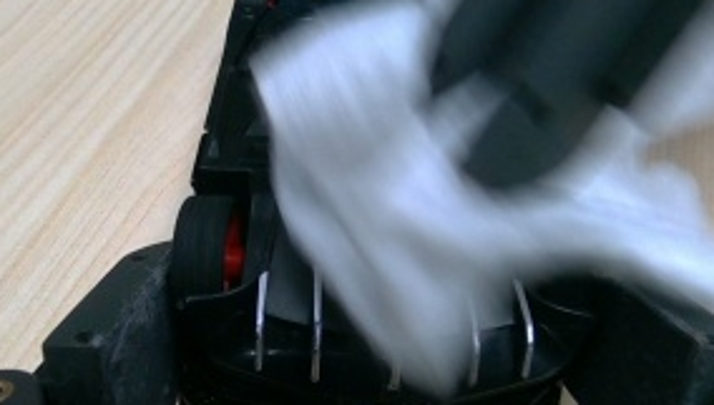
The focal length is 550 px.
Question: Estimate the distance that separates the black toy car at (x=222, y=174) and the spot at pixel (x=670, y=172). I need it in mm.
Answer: 121 millimeters

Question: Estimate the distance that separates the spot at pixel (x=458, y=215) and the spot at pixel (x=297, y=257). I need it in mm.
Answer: 24 millimeters

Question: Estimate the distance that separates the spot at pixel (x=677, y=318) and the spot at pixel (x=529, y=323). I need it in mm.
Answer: 18 millimeters

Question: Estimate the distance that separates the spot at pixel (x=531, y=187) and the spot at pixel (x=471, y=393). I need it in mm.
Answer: 30 millimeters

